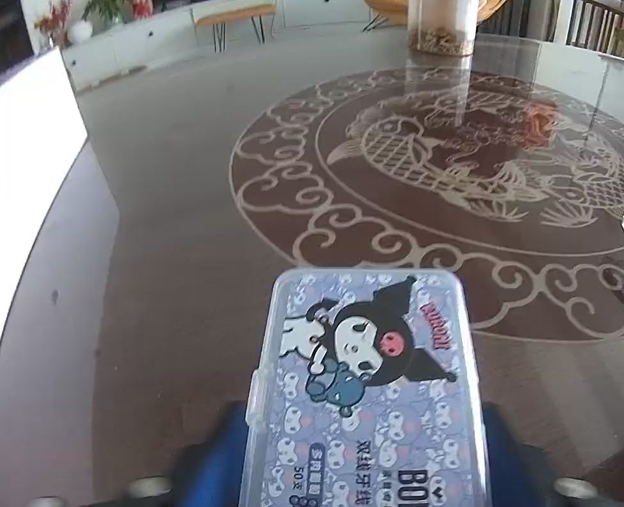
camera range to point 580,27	162 centimeters
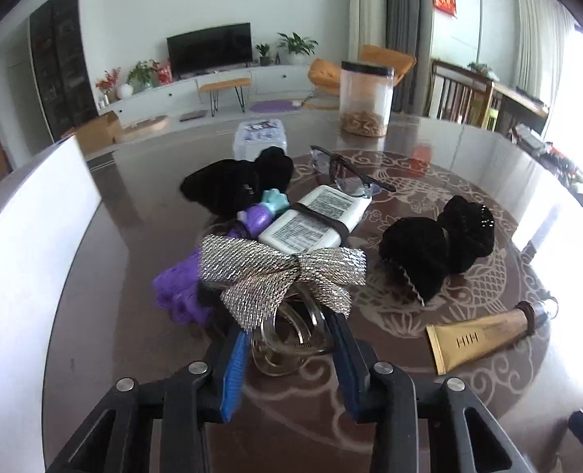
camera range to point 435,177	27 centimeters
